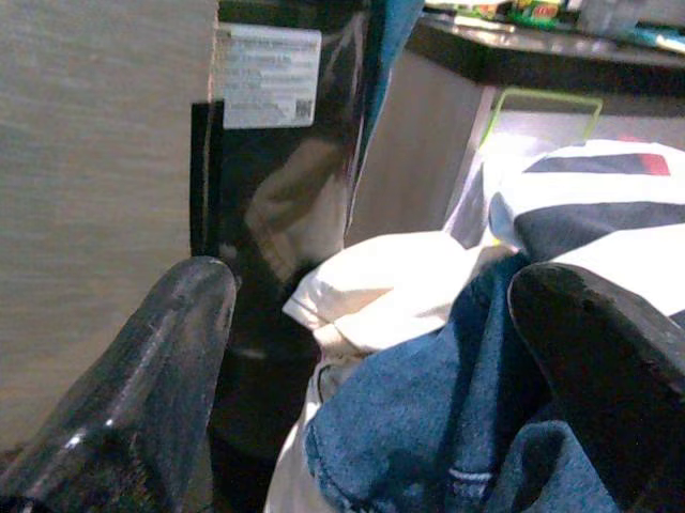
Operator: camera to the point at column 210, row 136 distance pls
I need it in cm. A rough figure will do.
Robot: 23
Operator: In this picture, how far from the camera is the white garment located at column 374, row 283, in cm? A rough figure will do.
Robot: 30
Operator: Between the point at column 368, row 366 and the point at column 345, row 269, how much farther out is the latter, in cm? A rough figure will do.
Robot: 10
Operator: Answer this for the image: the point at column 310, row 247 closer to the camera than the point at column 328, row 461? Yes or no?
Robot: no
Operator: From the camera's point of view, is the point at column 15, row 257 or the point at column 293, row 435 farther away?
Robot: point at column 293, row 435
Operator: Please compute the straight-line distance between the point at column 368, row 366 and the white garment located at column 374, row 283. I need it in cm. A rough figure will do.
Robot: 9
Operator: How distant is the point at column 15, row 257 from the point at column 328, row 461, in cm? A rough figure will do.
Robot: 19
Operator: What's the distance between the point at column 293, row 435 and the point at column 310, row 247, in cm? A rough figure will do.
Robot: 16
